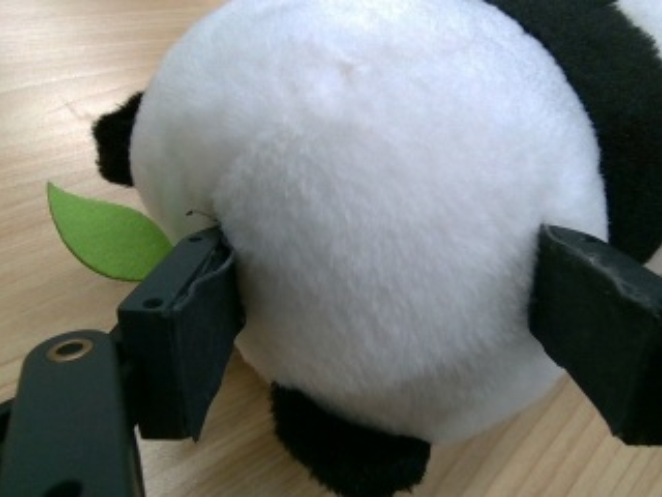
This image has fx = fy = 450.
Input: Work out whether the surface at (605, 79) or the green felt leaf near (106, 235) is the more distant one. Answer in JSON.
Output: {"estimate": "green felt leaf near (106, 235)"}
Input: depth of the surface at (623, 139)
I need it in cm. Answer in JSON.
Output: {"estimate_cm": 11.5}
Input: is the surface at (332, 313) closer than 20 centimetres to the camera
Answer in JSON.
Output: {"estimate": true}
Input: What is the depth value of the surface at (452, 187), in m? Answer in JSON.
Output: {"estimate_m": 0.090}
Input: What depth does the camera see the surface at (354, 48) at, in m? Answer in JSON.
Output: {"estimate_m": 0.097}
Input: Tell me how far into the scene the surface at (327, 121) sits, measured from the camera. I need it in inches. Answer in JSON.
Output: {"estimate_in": 3.5}
